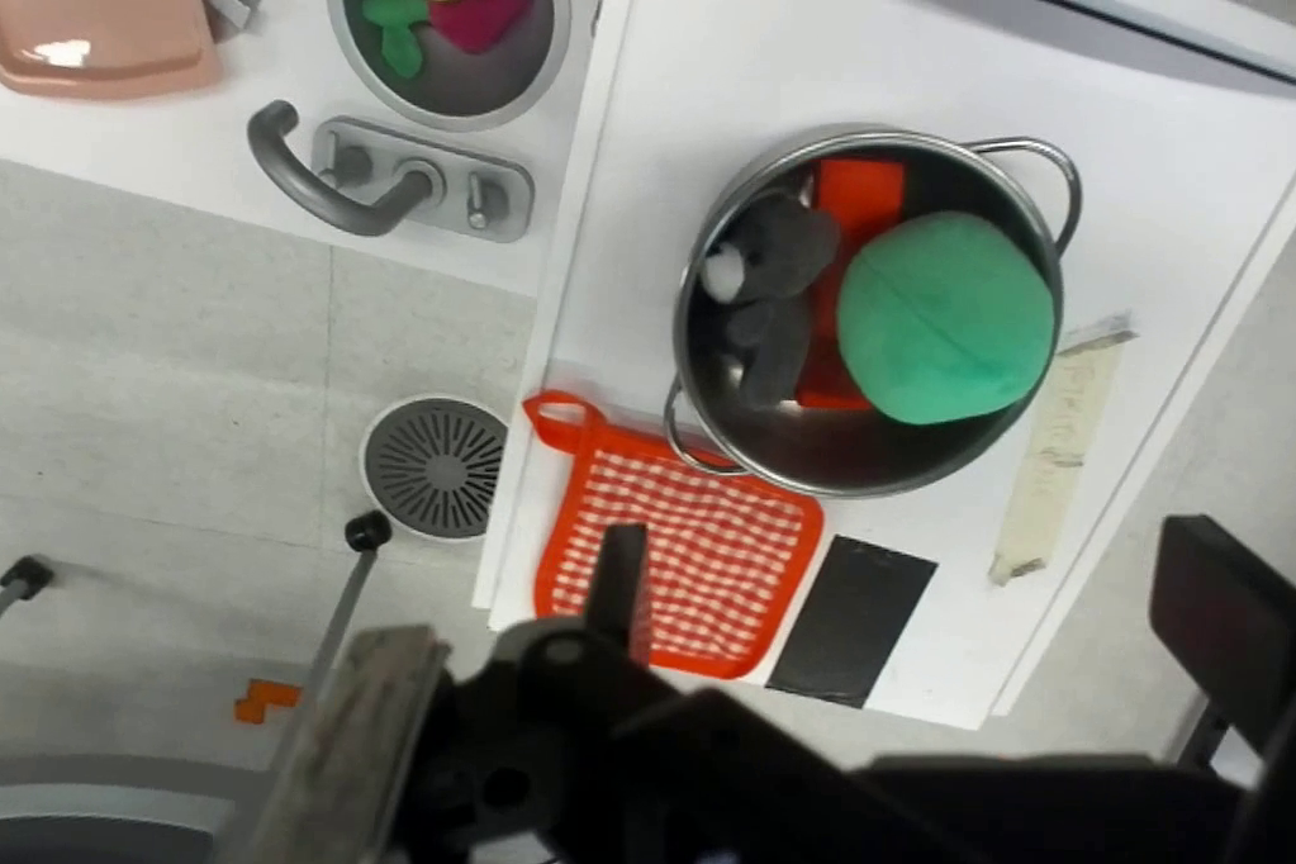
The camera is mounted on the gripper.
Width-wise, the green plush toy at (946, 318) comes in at 6.3 centimetres.
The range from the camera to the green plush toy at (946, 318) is 26.7 centimetres.
